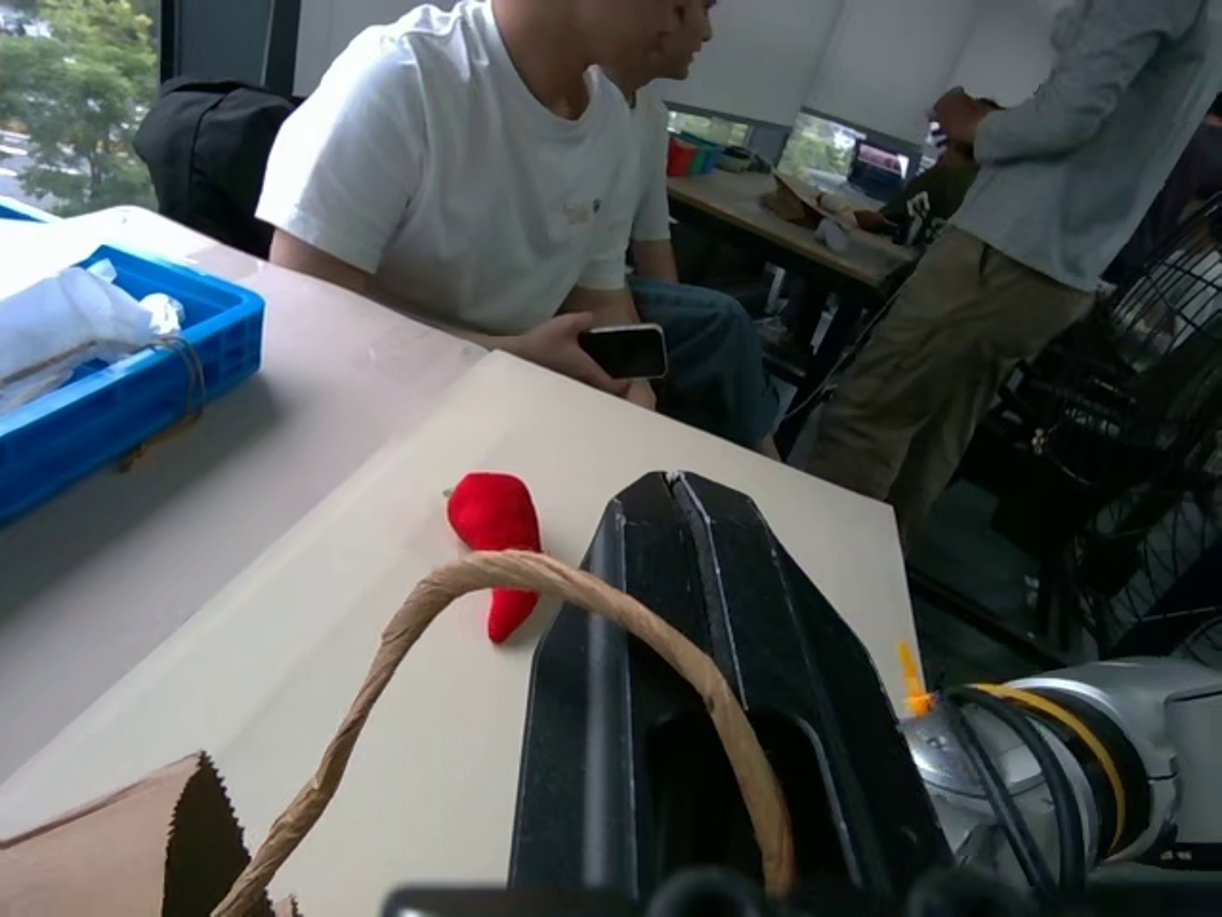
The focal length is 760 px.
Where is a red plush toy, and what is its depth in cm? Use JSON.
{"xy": [489, 511], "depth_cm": 45.4}
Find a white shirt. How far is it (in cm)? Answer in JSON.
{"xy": [422, 167], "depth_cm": 75.9}
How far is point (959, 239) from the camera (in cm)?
131.2
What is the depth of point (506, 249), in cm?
86.1
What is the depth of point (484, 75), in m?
0.759
